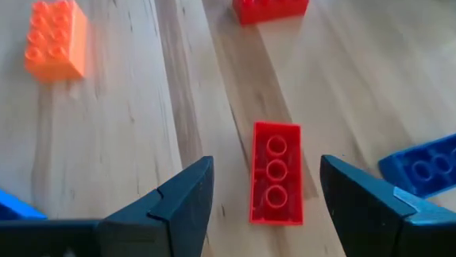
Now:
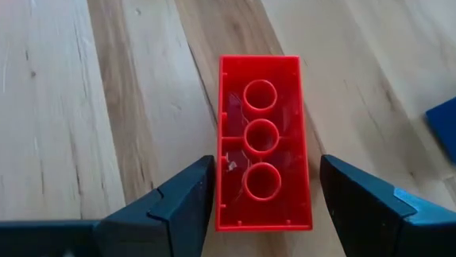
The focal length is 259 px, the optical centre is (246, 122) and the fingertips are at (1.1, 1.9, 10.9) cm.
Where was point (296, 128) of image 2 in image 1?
[297, 167]
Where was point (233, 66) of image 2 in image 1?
[261, 128]
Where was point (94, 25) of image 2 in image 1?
[171, 92]
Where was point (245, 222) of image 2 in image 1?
[266, 218]
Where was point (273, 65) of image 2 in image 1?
[285, 129]
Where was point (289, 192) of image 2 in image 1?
[291, 204]
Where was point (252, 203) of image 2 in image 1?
[269, 208]
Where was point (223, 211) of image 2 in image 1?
[253, 211]
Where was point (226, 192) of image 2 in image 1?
[255, 201]
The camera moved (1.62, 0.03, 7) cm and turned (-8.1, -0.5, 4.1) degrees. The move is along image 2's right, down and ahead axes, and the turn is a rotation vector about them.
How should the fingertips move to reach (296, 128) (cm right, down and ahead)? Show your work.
Match in image 1: (297, 167)
Lens distortion: small
Without the rotation = (297, 167) rotated by (8.1, 0.5, -4.1) degrees = (300, 126)
Disparity in x = 300 − 296 = 4 px, too small to triangulate
Depth ≈ 9.4 cm
Right of the camera = (x − centre x) × depth / focal length = (296 − 246) × 9.4 / 259 = 1.8 cm
Down from the camera = (y − centre y) × depth / focal length = (128 − 122) × 9.4 / 259 = 0.2 cm
From the fingertips = (right, down, depth) − fingertips = (1.8, 0.2, 9.4) − (1.1, 1.9, 10.9) = (0.7, -1.7, -1.5) cm
Between the fingers? no
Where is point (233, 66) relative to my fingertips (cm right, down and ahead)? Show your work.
Match in image 1: (261, 128)
Lens distortion: small
Without the rotation = (261, 128) rotated by (8.1, 0.5, -4.1) degrees = (262, 90)
Disparity in x = 262 − 233 = 29 px
Pixels from centre = 262 − 246 = 16 px
Depth = (focal length × move right − pixels from centre × move ahead) / disparity = (259 × 1.62 − 16 × 7) / 29 = (419.58 − 112) / 29 = 307.58 / 29 = 10.6 cm
Right of the camera = (x − centre x) × depth / focal length = (233 − 246) × 10.6 / 259 = -0.5 cm
Down from the camera = (y − centre y) × depth / focal length = (66 − 122) × 10.6 / 259 = -2.3 cm
From the fingertips = (right, down, depth) − fingertips = (-0.5, -2.3, 10.6) − (1.1, 1.9, 10.9) = (-1.6, -4.2, -0.3) cm
Between the fingers? no
